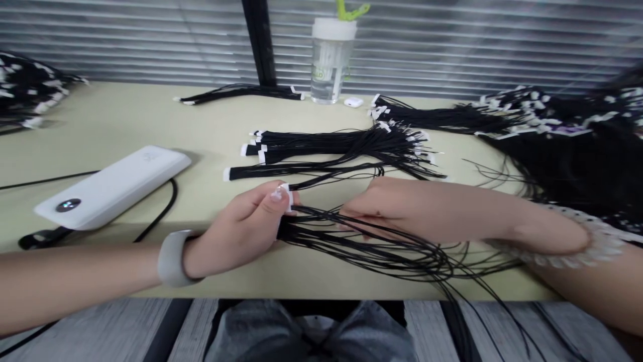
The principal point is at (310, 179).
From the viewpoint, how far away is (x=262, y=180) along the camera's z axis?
0.25 metres

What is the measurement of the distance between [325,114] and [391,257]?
404 mm

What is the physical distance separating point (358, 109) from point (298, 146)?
255 mm

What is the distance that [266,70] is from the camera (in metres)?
0.45

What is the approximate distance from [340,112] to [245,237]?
1.404ft

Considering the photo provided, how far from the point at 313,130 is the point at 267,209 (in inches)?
11.35

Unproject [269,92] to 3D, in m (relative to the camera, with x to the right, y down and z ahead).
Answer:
(-0.113, -0.323, 0.459)

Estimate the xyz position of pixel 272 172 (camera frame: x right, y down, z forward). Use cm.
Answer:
(-5.8, -1.4, 25.7)

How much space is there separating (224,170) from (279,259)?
183mm

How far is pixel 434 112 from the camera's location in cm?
38.9

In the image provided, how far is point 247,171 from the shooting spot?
0.837ft

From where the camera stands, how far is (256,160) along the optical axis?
272 millimetres

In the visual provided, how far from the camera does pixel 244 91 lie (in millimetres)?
445

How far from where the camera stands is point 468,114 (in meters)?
0.38

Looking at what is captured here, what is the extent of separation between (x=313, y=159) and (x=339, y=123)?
0.17 metres

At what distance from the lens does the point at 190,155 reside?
0.909ft

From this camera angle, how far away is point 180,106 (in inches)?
15.19

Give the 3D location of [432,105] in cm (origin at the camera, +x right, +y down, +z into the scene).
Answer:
(35.4, -28.7, 47.7)
